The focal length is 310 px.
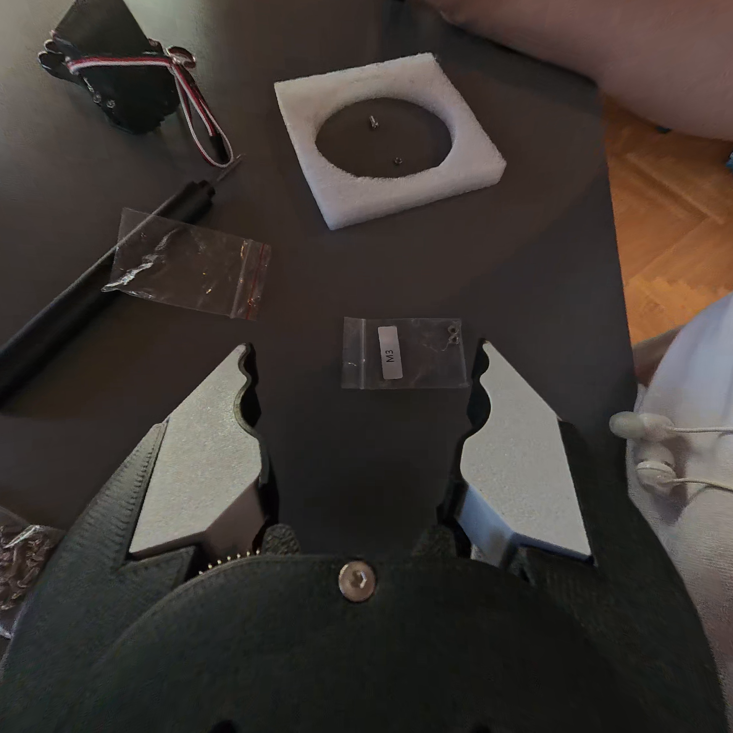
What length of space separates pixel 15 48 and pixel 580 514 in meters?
0.45

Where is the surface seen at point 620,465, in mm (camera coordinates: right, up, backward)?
(119, -46, -144)

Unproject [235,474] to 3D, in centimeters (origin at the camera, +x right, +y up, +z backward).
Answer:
(-3.1, -2.5, -7.2)

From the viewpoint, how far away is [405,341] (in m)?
0.16

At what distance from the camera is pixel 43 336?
14.8cm

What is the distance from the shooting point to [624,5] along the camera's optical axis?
19.9cm

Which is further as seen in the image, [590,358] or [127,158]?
[127,158]

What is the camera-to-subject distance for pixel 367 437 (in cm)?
14.7

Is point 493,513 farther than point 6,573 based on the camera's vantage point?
No

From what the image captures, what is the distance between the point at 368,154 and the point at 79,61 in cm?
15.8

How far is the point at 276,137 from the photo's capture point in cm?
21.1

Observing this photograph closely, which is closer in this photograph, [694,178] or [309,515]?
[309,515]

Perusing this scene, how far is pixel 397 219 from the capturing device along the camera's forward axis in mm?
190

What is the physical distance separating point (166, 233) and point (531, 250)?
0.21m

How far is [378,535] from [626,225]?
2053mm

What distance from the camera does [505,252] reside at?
7.19 inches

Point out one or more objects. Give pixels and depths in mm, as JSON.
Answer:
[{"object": "black rod", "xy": [79, 285], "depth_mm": 154}, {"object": "dark table", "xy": [396, 270], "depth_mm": 177}]

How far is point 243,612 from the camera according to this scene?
0.154ft
